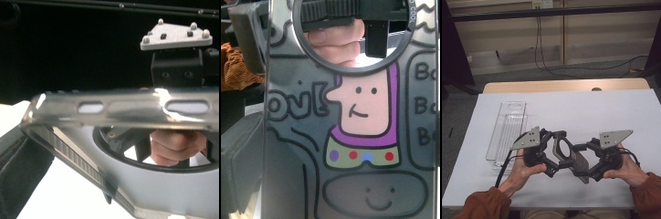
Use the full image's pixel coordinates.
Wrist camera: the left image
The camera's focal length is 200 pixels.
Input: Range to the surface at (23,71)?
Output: Roughly 142.8 cm.
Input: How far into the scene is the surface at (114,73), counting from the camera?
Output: Roughly 124.9 cm.
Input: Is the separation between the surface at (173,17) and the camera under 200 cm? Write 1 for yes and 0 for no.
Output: 1
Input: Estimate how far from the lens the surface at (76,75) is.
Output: Roughly 132.8 cm.
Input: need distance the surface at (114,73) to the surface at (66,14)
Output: Roughly 44.8 cm.
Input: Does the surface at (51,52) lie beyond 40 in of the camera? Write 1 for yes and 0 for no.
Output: 1
